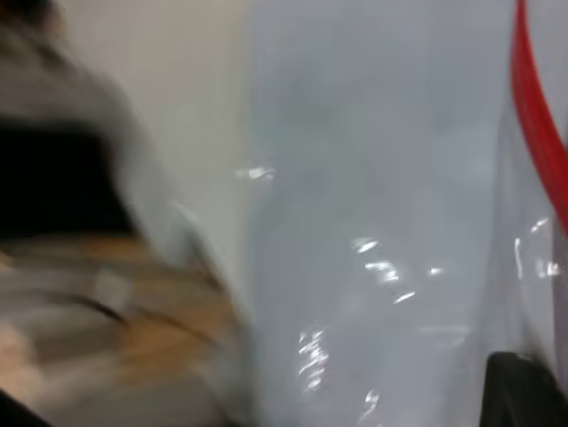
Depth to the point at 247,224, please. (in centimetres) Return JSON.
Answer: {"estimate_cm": 30.1}
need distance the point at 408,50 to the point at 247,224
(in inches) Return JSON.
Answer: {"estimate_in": 4.6}
